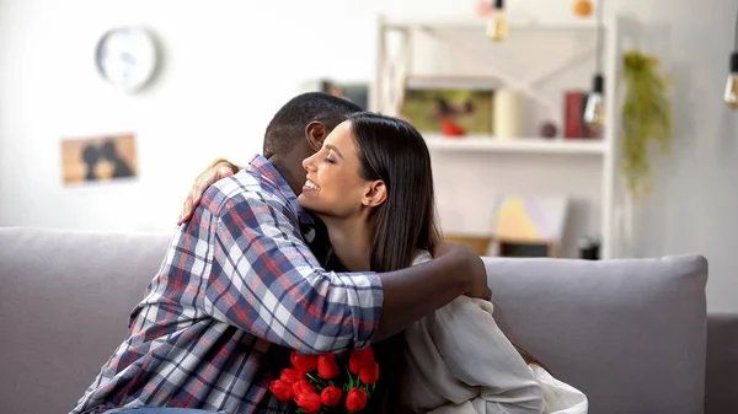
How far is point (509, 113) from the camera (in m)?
4.613
